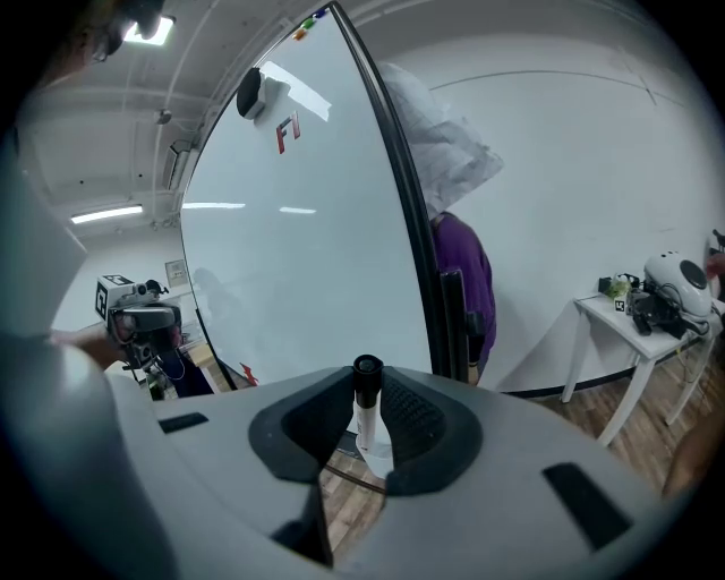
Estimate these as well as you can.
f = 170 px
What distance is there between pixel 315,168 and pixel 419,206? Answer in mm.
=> 143 mm
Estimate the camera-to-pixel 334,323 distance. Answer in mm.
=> 235 mm
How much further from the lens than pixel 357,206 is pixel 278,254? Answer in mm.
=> 80 mm
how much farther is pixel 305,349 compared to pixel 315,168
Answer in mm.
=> 99 mm
